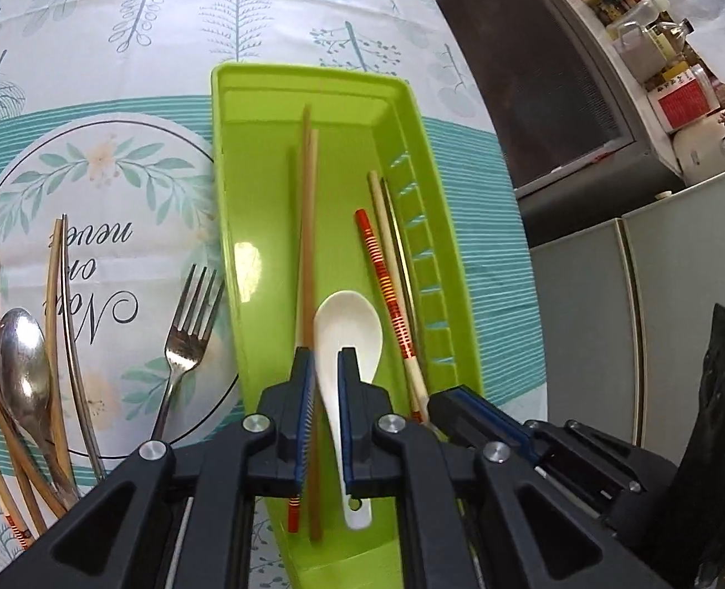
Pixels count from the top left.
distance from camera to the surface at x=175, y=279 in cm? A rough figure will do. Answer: 16 cm
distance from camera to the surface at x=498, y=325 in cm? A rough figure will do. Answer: 24 cm
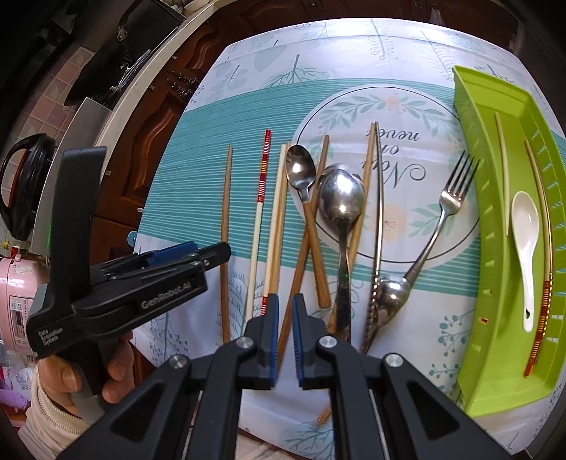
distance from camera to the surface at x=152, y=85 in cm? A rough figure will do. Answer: 34 cm
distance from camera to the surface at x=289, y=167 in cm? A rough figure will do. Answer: 19 cm
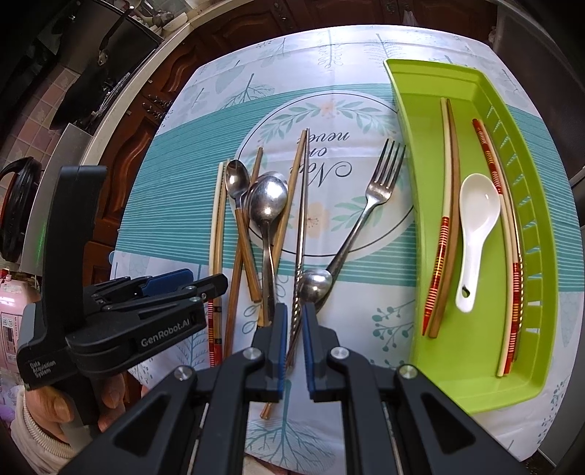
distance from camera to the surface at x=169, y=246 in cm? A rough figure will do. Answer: 24 cm
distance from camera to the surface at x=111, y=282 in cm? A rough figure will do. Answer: 14 cm
